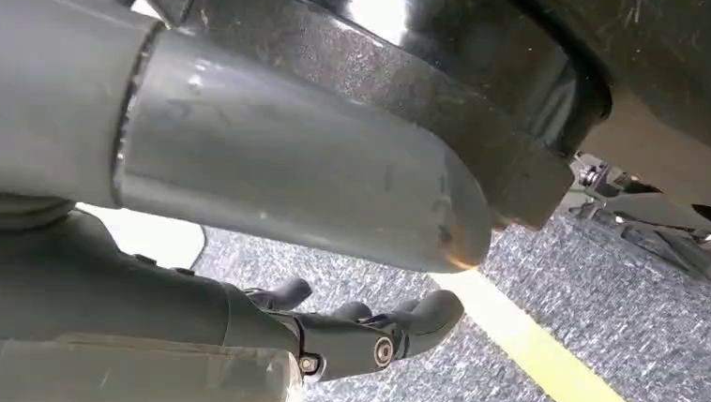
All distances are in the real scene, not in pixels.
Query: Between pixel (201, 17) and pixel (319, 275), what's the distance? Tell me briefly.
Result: Around 32.9 inches, point to point.
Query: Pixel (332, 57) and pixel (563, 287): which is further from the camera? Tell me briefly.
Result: The more distant is pixel (563, 287).
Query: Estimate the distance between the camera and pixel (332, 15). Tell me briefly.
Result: That's 2.8 inches.
